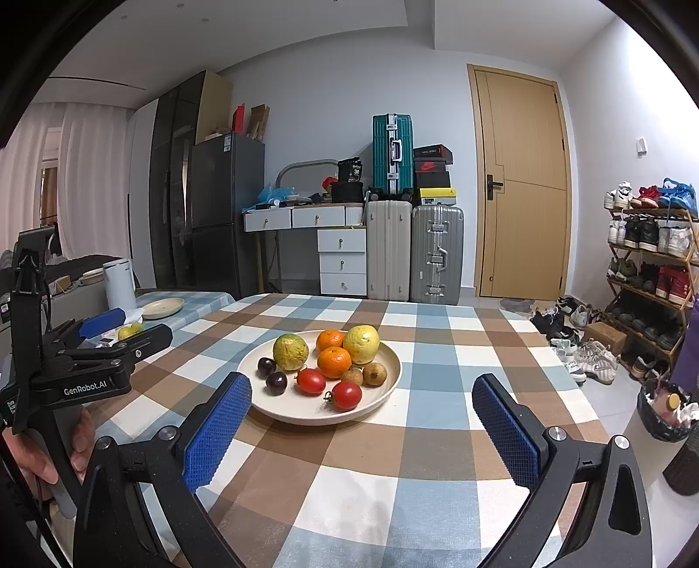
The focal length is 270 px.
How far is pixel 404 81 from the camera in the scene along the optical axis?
5.742 feet

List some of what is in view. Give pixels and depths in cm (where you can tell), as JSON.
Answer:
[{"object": "cream plate", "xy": [392, 370]}, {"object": "green citrus", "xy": [291, 352], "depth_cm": 31.3}, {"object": "yellow citrus", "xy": [362, 344], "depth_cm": 33.2}]

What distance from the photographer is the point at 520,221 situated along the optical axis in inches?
76.79

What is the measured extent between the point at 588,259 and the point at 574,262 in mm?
240

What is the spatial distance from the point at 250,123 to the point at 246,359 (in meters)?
2.694

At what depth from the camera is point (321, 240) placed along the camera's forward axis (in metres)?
1.839

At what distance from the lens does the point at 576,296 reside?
1859 mm

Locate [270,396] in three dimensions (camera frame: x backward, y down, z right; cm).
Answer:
(-28.0, 10.6, -10.4)

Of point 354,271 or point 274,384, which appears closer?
point 274,384

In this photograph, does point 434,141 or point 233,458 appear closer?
point 233,458

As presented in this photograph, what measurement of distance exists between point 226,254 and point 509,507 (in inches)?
89.83

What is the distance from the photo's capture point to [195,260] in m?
2.074

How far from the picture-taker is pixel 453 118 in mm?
1791

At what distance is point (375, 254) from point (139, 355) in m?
1.717

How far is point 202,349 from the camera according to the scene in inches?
15.21

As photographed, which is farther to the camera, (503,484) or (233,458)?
(233,458)

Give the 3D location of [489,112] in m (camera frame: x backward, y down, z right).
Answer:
(-1.698, -1.654, 1.113)

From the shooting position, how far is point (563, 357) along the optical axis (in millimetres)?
910
